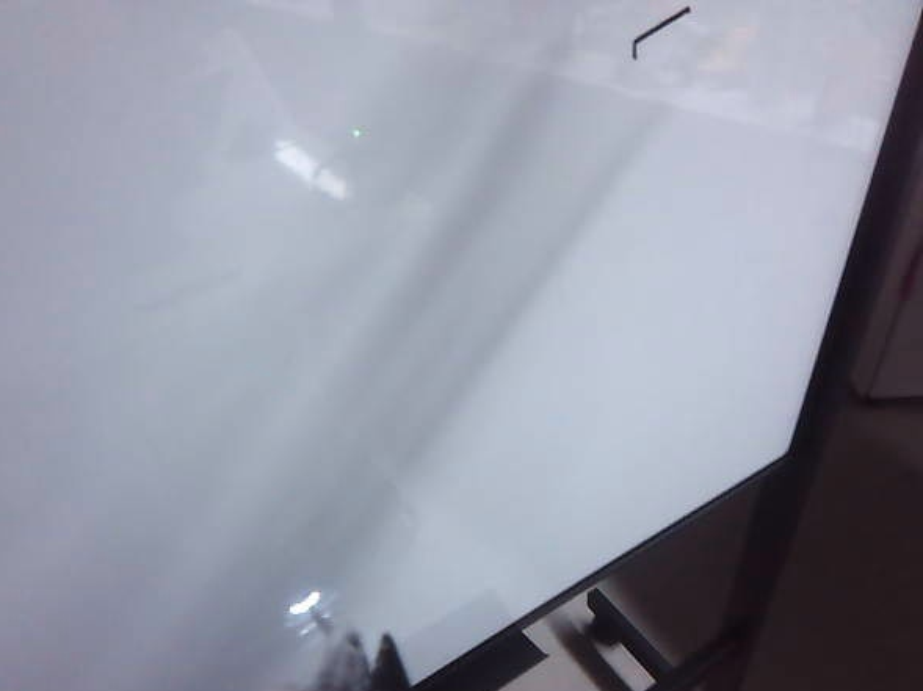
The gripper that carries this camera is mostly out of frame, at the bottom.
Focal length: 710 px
The TCP must translate sideways to align with the short angular black stroke, by 4 inches to the right.
Projected onto the approach axis, the distance from the fingertips to the whiteboard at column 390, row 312 comes to 10 inches.
The gripper, to aim squarely at the short angular black stroke, must move in the image up.
